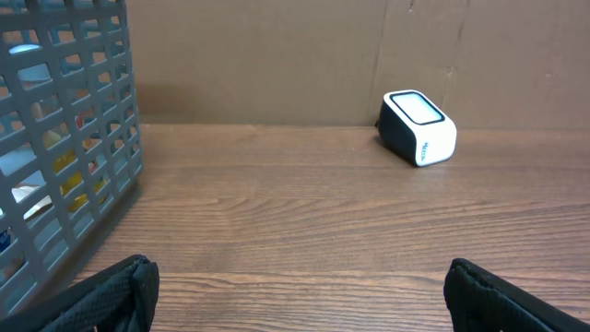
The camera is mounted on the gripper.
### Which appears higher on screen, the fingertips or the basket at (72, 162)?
The basket at (72, 162) is higher in the picture.

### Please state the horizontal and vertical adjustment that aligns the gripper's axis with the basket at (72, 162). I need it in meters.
Shift 0.186 m left and 0.034 m down.

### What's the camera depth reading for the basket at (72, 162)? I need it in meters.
It's about 0.248 m away.

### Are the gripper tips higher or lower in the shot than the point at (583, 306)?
In the shot, the gripper tips appear higher than the point at (583, 306).

